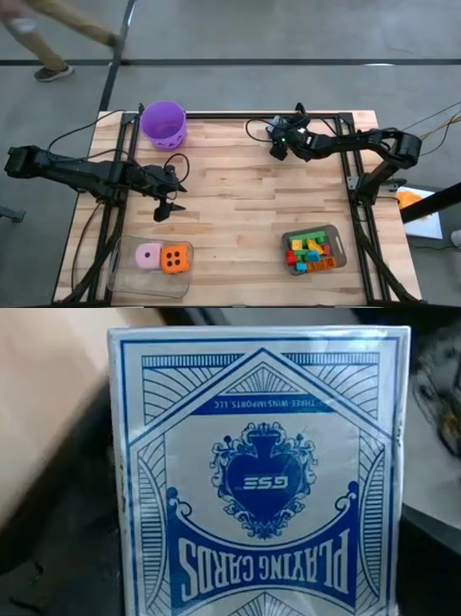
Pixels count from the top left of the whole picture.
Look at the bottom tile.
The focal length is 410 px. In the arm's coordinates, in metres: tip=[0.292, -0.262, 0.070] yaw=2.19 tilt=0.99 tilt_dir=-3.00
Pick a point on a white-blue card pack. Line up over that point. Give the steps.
White-blue card pack: at (258, 497)
Where the gripper would land: (265, 525)
Error right in the image ≈ -0.017 m
Error up in the image ≈ -0.001 m
Image right, in the arm's axes = (cos(yaw), sin(yaw)) = (cos(2.19), sin(2.19)) = (-0.580, 0.814)
Image up, in the arm's axes = (-sin(yaw), cos(yaw)) = (-0.814, -0.580)
Move = error right × image right + error up × image up = -0.017 × (-0.580, 0.814) + (-0.001) × (-0.814, -0.580) = (0.011, -0.013) m
New position = tip + move = (0.292, -0.262) + (0.011, -0.013) = (0.303, -0.275) m
Distance to move = √(0.011² + (-0.013)²) = 0.017 m
Lined up already (within 0.02 m)? 0.017 < 0.02, so yes
